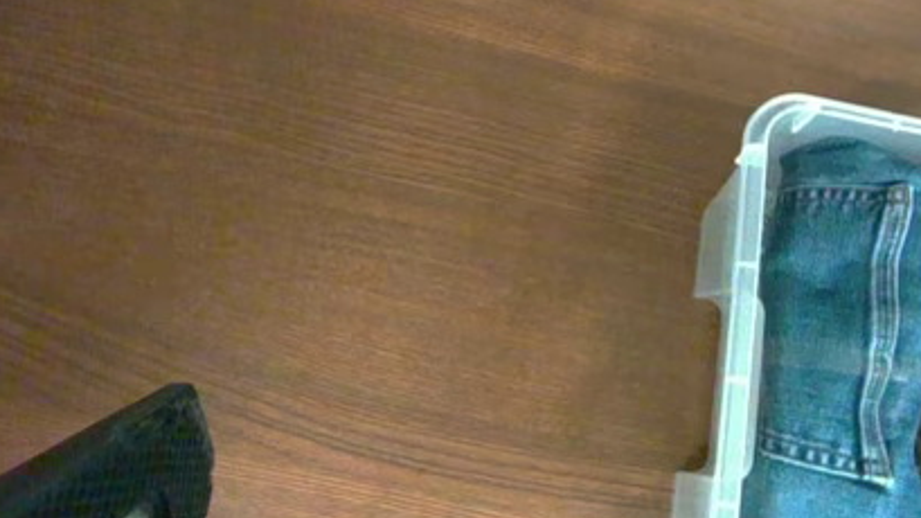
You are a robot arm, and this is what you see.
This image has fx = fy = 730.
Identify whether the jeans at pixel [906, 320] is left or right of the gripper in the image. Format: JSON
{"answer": "right"}
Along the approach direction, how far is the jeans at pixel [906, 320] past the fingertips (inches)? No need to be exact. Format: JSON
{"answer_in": 8}
